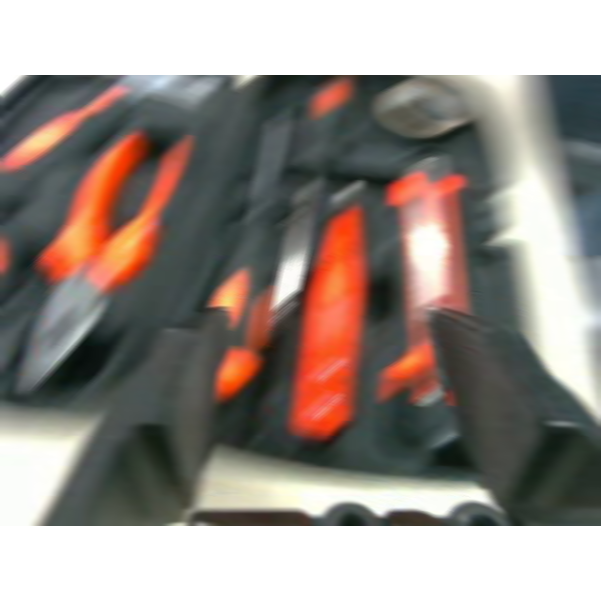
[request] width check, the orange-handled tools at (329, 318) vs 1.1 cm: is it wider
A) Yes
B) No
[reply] A)
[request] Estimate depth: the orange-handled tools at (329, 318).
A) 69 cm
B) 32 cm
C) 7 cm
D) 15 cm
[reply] D)
